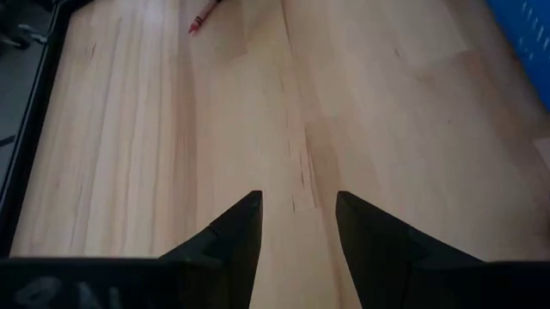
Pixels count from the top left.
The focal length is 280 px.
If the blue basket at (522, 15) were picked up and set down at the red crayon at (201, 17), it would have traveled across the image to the left.
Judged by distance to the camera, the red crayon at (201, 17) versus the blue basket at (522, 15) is farther.
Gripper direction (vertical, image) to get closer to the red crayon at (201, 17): up.
